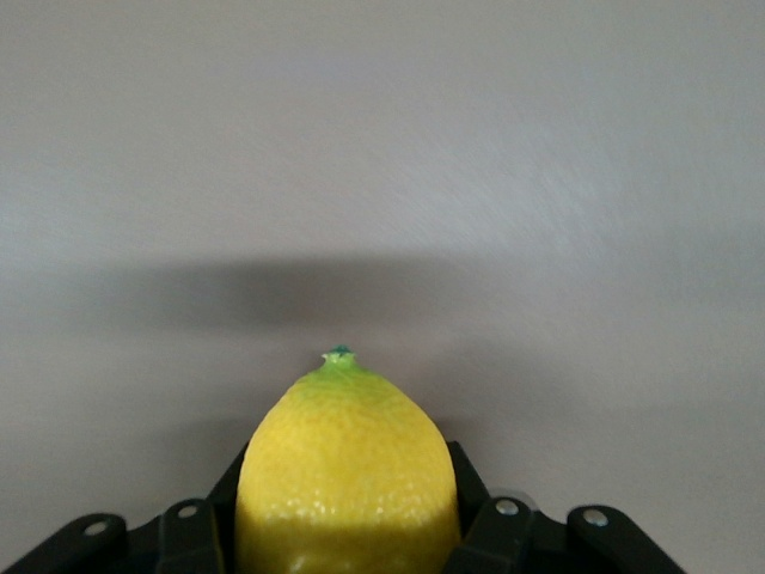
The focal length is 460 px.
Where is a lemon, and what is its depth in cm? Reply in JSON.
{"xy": [347, 489], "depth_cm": 10.3}
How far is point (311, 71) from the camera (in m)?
0.174
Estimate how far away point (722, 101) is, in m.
0.169
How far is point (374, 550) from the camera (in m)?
0.098
